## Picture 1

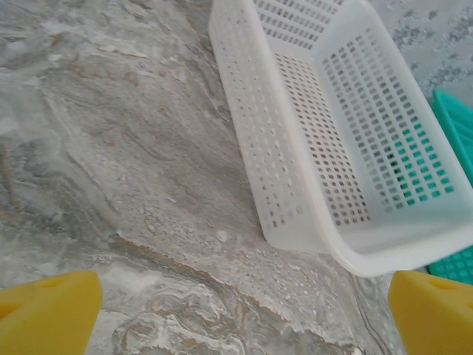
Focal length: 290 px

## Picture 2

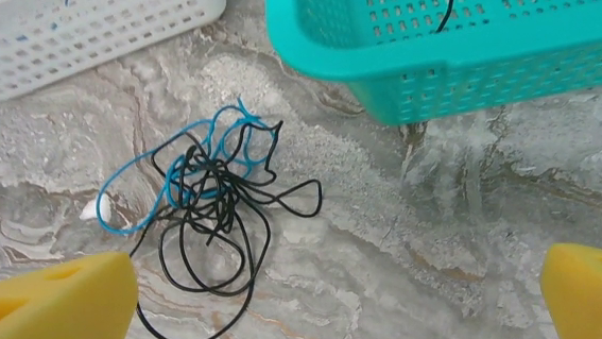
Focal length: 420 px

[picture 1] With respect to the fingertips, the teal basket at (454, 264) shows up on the right side of the frame.
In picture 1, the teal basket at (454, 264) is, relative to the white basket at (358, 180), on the right.
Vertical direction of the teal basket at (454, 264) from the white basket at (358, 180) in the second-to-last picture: down
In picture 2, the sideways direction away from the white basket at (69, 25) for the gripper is right.
